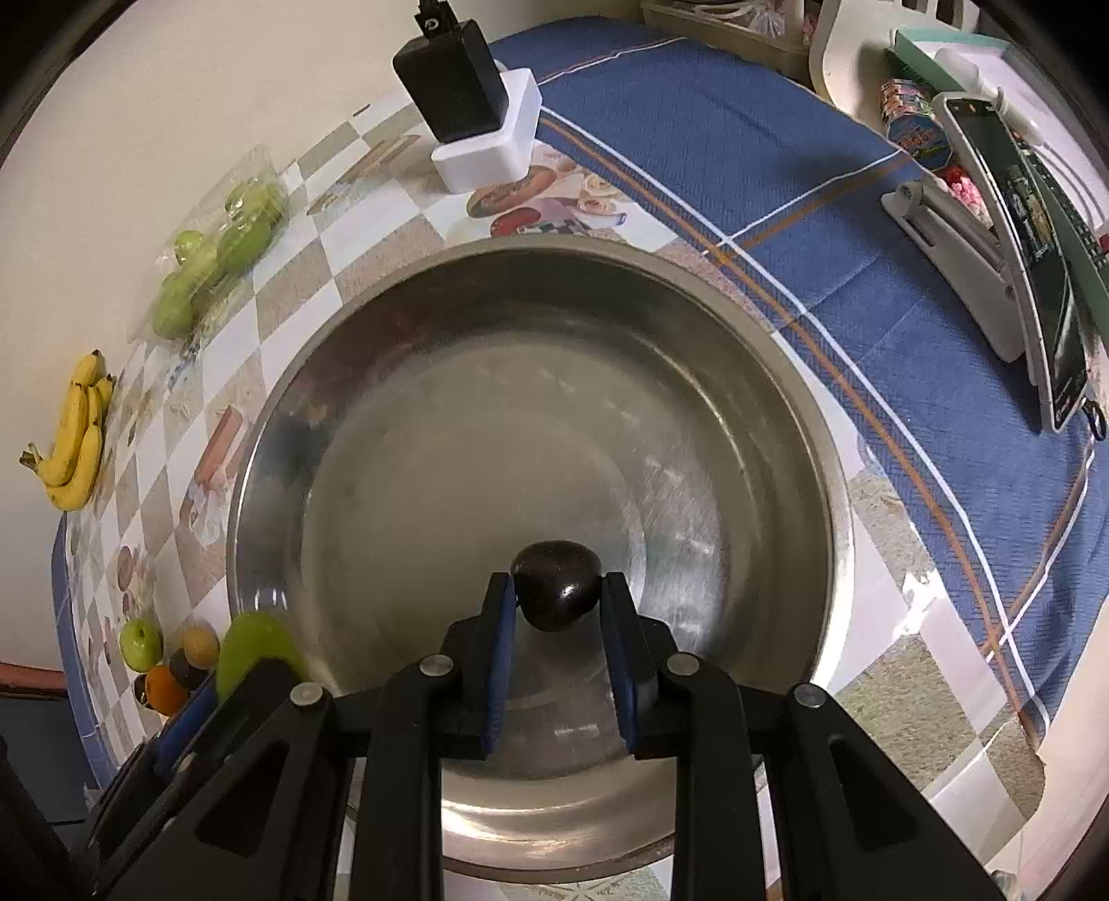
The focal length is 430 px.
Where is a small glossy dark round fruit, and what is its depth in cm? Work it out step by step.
Location: (556, 586)
Opposite edges: (549, 540), (568, 628)
Size in pixels = √((568 - 549)² + (628 - 540)²) = 90 px
Physical size ≈ 2.6 cm
Depth = focal length · physical size / size in pixels = 430 · 2.6 / 90 = 12.4 cm
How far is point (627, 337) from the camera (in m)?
0.14
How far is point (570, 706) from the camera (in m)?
0.13
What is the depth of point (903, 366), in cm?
12.5
